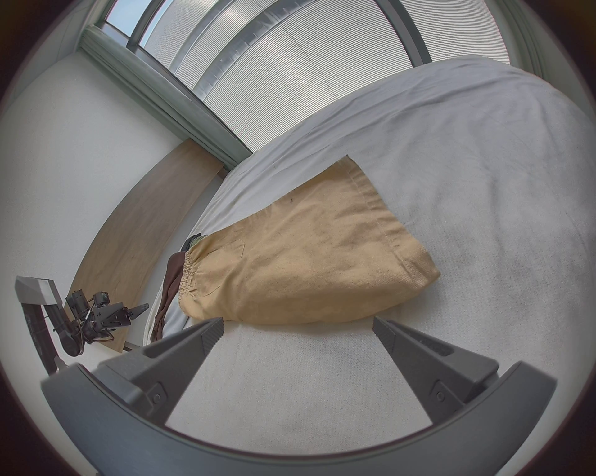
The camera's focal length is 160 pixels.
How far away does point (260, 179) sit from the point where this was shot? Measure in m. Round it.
0.55
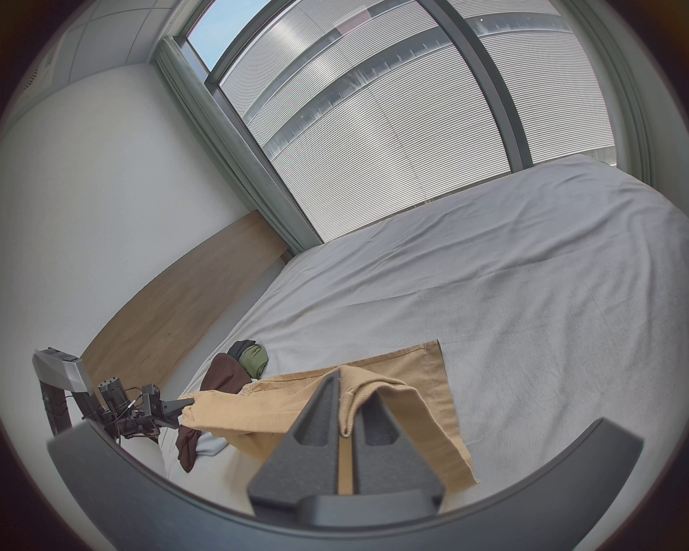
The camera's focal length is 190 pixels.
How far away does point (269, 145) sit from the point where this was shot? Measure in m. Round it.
1.09
